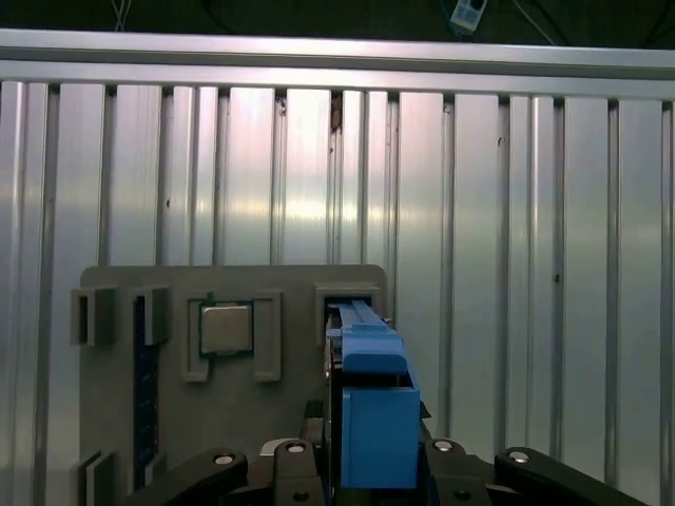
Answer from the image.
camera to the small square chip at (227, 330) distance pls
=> ~27.3 centimetres
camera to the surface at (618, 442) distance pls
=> ~29.3 centimetres
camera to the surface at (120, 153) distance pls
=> ~29.4 centimetres
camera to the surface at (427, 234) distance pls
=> ~29.6 centimetres
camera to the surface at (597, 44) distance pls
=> ~116.2 centimetres
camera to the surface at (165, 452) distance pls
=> ~27.9 centimetres
